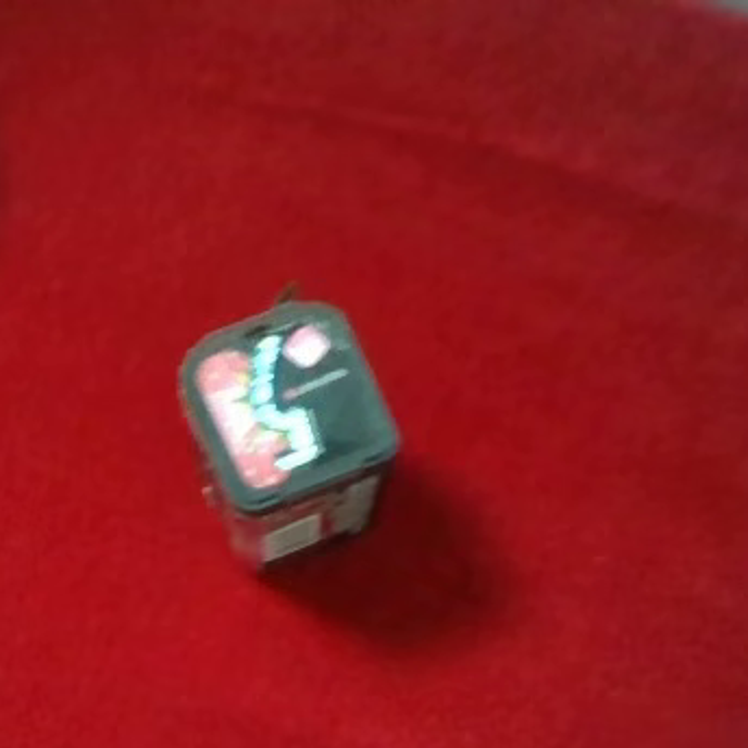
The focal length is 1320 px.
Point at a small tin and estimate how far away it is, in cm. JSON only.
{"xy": [296, 433], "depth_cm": 29.7}
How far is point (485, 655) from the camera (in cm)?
36.1
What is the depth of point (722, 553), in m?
0.36
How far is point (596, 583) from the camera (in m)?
0.36
